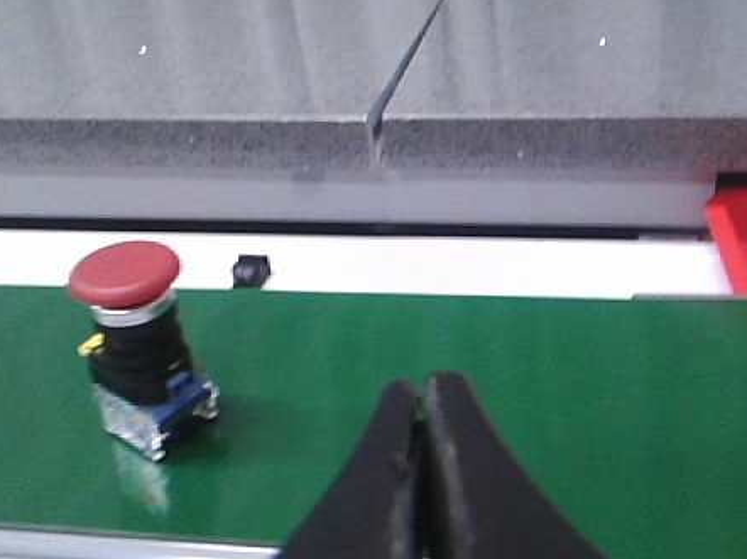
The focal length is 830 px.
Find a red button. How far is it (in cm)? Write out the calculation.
Location: (124, 276)
Edges: (70, 275), (176, 275)
Size in pixels = 176 - 70 = 106 px
Physical size ≈ 3.5 cm
Depth = focal length · physical size / size in pixels = 830 · 3.5 / 106 = 27.4 cm
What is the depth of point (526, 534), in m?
0.074
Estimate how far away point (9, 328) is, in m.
0.394
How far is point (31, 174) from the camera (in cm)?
60.8
